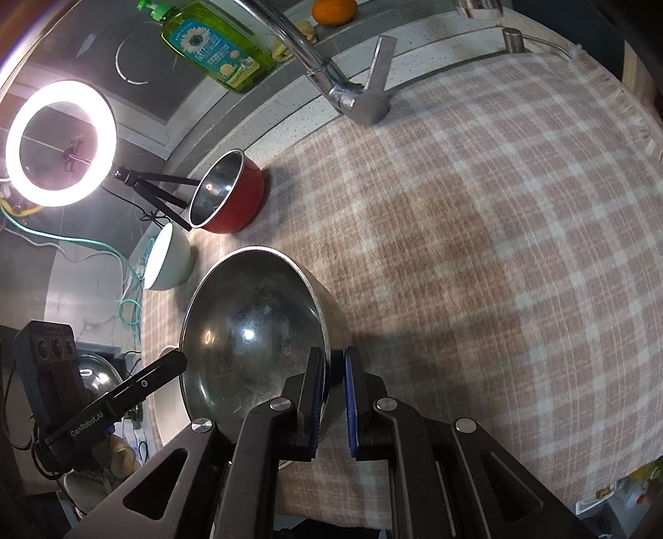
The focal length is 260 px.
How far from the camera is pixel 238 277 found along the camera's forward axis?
0.181 m

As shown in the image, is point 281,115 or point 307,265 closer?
point 307,265

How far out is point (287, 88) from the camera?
321mm

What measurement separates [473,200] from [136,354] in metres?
0.825

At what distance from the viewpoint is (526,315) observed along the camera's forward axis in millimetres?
135

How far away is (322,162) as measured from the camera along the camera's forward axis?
0.831 feet

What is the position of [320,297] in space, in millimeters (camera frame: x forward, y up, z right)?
(127, -4, -6)

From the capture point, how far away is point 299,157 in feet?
0.903

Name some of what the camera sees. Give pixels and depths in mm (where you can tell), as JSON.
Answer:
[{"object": "green soap bottle", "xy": [216, 46]}, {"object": "ring light", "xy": [60, 143]}, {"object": "cloth", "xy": [477, 249], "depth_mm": 160}]

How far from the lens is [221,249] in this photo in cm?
31.9

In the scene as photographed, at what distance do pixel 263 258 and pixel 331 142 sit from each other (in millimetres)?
175

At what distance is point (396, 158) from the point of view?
0.206 m

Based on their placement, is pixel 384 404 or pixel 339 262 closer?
pixel 384 404

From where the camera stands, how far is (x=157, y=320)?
0.418 metres

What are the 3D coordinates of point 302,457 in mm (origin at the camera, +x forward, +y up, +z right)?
(66, -52, -9)

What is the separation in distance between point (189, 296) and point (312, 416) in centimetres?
34.4

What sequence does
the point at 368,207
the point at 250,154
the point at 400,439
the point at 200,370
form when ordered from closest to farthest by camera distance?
the point at 400,439 < the point at 200,370 < the point at 368,207 < the point at 250,154

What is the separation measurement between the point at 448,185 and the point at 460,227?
0.038 meters
